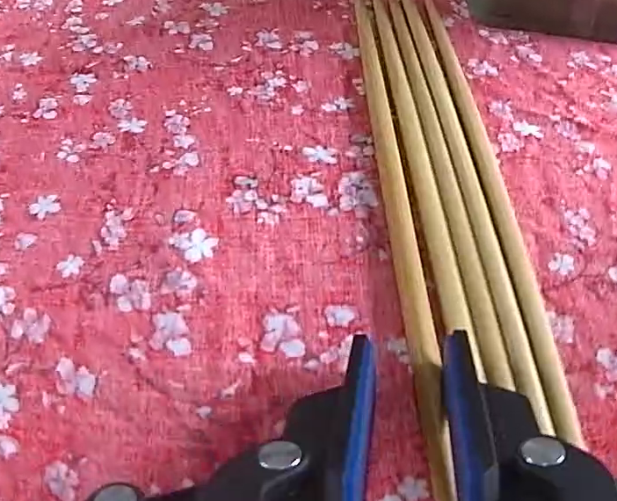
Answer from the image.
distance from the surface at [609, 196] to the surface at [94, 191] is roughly 17.3 cm
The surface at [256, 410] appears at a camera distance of 12.6 cm.
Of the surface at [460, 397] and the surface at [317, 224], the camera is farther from the surface at [317, 224].
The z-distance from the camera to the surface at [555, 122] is 18.6 cm.
